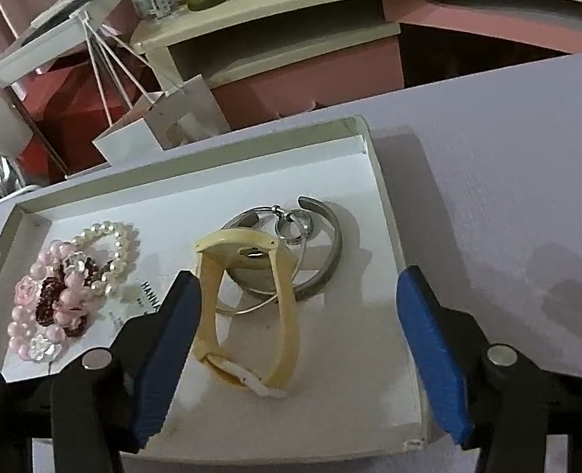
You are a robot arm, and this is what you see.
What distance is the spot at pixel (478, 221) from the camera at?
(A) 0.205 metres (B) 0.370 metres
(A) 0.205 metres
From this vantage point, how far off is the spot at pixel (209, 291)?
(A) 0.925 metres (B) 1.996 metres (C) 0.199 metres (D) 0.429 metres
(C) 0.199 metres
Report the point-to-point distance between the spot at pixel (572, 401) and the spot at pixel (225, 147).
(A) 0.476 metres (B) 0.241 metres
(B) 0.241 metres
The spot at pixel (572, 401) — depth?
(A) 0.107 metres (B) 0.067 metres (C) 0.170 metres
(B) 0.067 metres
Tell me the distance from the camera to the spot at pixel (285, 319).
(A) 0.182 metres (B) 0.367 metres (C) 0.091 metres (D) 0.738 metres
(A) 0.182 metres
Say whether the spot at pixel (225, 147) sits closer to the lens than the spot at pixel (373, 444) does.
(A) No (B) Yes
(A) No
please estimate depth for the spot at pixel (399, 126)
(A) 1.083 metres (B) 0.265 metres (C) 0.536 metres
(B) 0.265 metres
